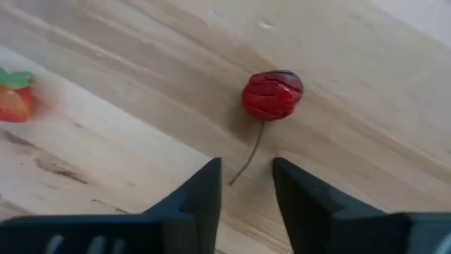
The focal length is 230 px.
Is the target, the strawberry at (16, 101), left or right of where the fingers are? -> I'm going with left.
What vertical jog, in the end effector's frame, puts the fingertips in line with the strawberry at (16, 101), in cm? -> Shift 2.9 cm up.
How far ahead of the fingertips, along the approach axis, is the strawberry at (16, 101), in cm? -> It's 1.0 cm.
